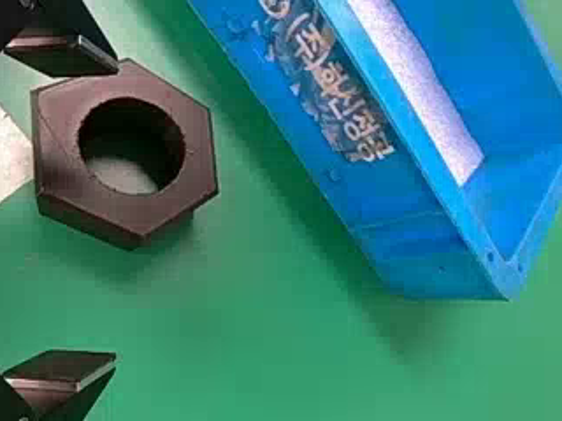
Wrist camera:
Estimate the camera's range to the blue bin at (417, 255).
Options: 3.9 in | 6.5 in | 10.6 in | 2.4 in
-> 10.6 in
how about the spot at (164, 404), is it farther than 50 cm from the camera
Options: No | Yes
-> No
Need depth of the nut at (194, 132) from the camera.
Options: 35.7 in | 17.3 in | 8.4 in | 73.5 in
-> 8.4 in
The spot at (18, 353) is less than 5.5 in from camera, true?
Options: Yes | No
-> No
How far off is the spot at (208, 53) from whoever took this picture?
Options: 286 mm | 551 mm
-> 286 mm
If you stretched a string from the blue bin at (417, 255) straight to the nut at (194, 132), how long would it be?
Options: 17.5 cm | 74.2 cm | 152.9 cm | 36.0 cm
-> 17.5 cm
